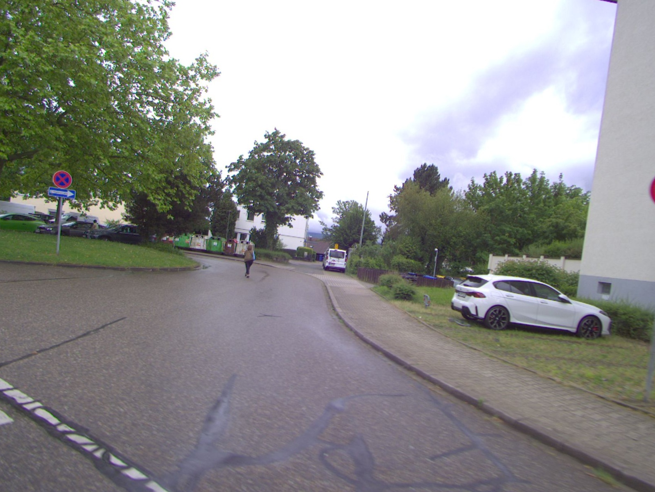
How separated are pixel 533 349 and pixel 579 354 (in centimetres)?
95

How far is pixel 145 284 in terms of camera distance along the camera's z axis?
12.5 metres

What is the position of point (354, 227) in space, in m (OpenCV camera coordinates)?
(4.89, -3.12, 72.11)

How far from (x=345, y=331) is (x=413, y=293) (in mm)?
7045

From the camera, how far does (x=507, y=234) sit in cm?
4084

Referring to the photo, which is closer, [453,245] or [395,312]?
[395,312]

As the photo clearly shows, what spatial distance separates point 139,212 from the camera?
23.9m

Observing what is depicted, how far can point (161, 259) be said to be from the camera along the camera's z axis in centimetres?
1940

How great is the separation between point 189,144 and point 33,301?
627 inches

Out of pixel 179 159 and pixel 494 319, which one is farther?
pixel 179 159

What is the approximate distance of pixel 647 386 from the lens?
246 inches

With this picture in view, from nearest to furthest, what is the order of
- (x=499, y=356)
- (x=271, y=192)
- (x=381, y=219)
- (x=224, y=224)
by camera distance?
1. (x=499, y=356)
2. (x=271, y=192)
3. (x=224, y=224)
4. (x=381, y=219)

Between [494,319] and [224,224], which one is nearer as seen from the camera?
[494,319]

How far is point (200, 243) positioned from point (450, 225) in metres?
23.6

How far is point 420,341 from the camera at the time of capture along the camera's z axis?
8.33 meters

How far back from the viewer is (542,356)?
8.04 m

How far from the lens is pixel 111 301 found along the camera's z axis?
878 centimetres

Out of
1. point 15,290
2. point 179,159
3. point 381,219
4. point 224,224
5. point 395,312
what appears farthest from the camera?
point 381,219

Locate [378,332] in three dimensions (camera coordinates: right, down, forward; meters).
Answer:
(1.12, 1.84, 8.90)

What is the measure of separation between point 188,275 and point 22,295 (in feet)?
29.0

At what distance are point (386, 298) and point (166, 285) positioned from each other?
8.27m

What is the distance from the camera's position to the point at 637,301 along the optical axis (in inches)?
508

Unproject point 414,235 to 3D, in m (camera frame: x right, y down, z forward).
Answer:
(8.72, -0.98, 40.13)
